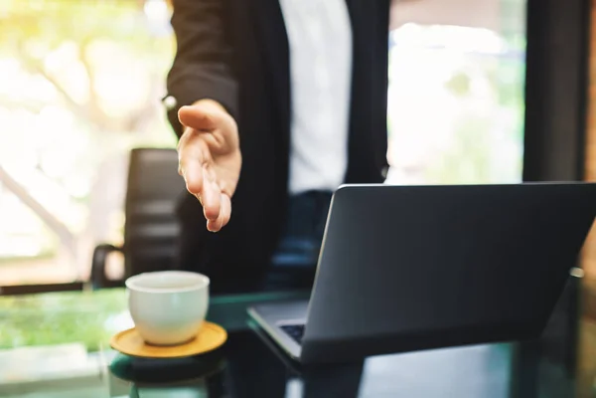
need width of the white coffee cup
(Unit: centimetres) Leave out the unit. 9.2
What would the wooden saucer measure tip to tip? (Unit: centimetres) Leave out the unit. 13.6
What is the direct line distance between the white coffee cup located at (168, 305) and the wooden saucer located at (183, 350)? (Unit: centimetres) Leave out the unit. 5.5
